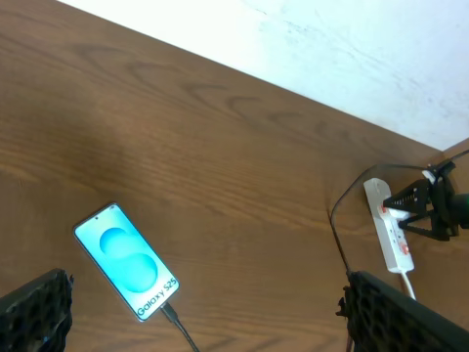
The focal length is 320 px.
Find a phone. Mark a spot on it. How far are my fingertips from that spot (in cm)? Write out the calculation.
Where the fingertips would meet: at (204, 289), depth ≈ 9.5 cm
Phone: at (117, 247), depth ≈ 40.9 cm
Ahead = object depth − fingertip depth = 40.9 − 9.5 = 31.4 cm
Right of the fingertips ≈ -11.5 cm
Down from the fingertips ≈ 5.8 cm
Straight-line distance = √(ahead² + right² + down²) = √(31.4² + (-11.5)² + 5.8²) = 33.9 cm
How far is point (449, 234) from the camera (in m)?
0.581
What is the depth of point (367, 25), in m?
0.611
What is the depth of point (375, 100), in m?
0.795
